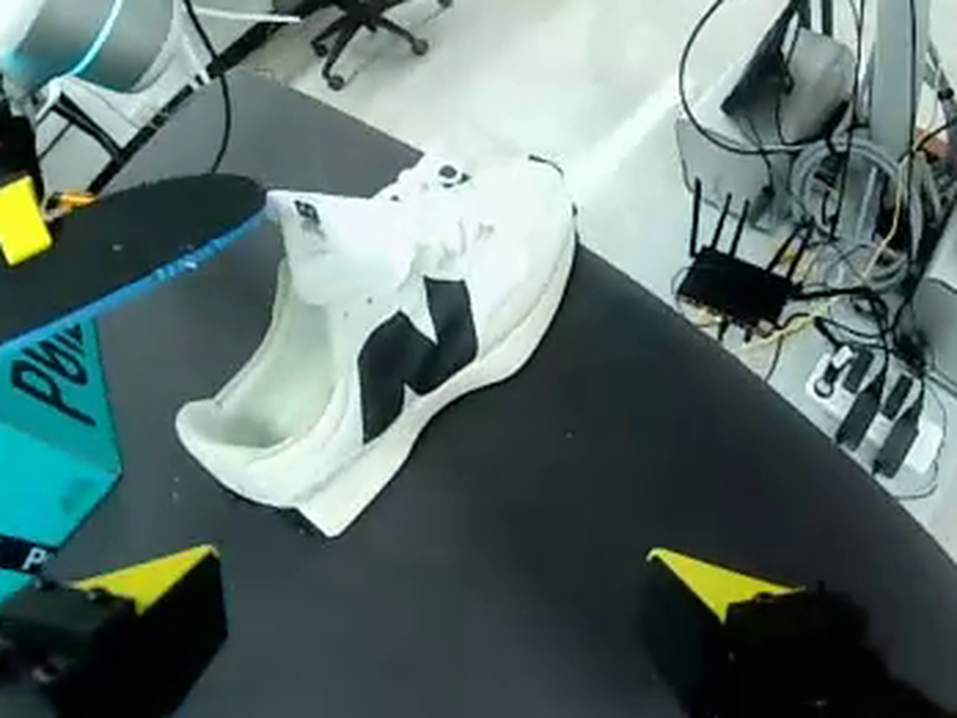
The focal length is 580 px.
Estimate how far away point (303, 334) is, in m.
0.354
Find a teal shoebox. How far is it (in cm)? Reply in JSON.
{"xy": [9, 455], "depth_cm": 39.8}
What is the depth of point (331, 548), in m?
0.360
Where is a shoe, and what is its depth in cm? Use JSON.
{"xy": [419, 290], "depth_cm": 32.2}
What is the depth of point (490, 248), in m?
0.340
